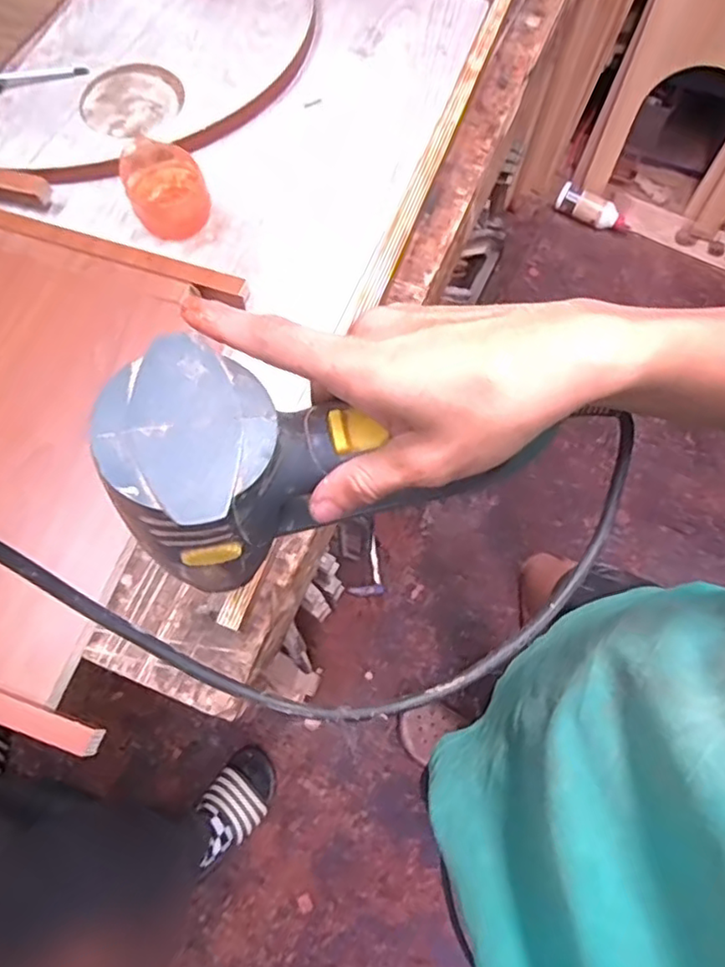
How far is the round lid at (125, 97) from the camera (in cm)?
72.8
